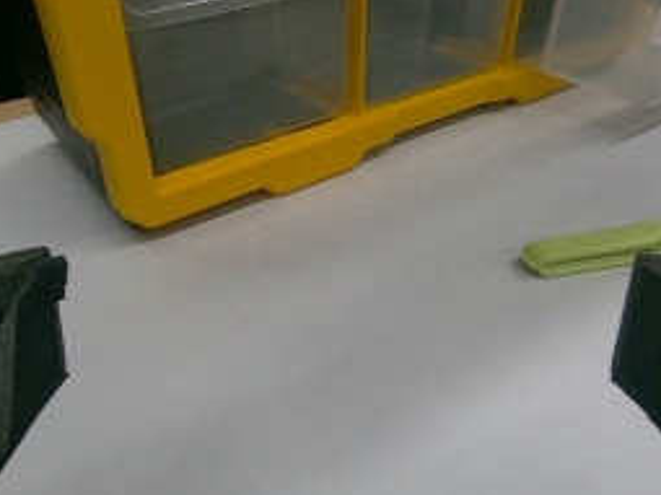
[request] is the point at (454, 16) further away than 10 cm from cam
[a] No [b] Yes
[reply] [b]
